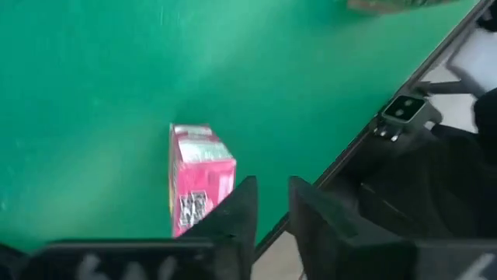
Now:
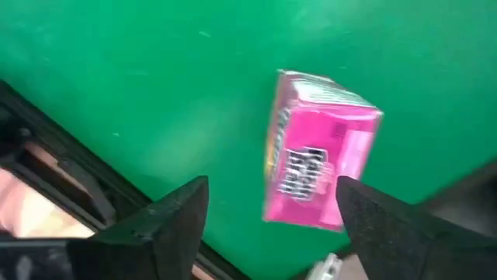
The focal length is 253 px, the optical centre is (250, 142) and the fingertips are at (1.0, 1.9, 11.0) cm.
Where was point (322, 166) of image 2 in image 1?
[205, 205]
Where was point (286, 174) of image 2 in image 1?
[181, 215]
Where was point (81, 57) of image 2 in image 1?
out of view
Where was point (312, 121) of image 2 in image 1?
[193, 175]
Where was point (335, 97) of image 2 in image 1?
[207, 154]
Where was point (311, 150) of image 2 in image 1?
[196, 195]
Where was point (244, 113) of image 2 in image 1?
[143, 162]
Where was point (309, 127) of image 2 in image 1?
[191, 180]
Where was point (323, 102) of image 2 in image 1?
[198, 161]
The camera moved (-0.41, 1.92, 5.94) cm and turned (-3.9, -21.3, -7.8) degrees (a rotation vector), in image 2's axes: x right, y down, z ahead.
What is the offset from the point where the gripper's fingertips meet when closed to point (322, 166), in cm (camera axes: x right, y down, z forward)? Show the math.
In image 1: (205, 205)
Lens distortion: small
With the camera's turn undone = (205, 205) rotated by (3.9, 21.3, 7.8) degrees = (293, 187)
Disparity in x = 293 - 322 = -29 px
Pixels from centre = 293 - 250 = 43 px
Depth = (focal length * move right - pixels from centre * move ahead) / disparity = (253 * (-0.41) - 43 * 5.94) / (-29) = (-103.73 - 255.42) / (-29) = -359.15 / (-29) = 12.4 cm
Right of the camera = (x - centre x) * depth / focal length = (322 - 250) * 12.4 / 253 = 3.5 cm
Down from the camera = (y - centre y) * depth / focal length = (166 - 142) * 12.4 / 253 = 1.2 cm
From the fingertips = (right, down, depth) - fingertips = (3.5, 1.2, 12.4) - (1.0, 1.9, 11.0) = (2.5, -0.7, 1.4) cm
Between the fingers? no
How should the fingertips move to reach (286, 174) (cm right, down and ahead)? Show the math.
In image 1: (181, 215)
Lens distortion: small
With the camera's turn undone = (181, 215) rotated by (3.9, 21.3, 7.8) degrees = (269, 191)
Disparity in x = 269 - 286 = -17 px
Pixels from centre = 269 - 250 = 19 px
Depth = (focal length * move right - pixels from centre * move ahead) / disparity = (253 * (-0.41) - 19 * 5.94) / (-17) = (-103.73 - 112.86) / (-17) = -216.59 / (-17) = 12.7 cm
Right of the camera = (x - centre x) * depth / focal length = (286 - 250) * 12.7 / 253 = 1.8 cm
Down from the camera = (y - centre y) * depth / focal length = (174 - 142) * 12.7 / 253 = 1.6 cm
From the fingertips = (right, down, depth) - fingertips = (1.8, 1.6, 12.7) - (1.0, 1.9, 11.0) = (0.8, -0.3, 1.7) cm
Between the fingers? no
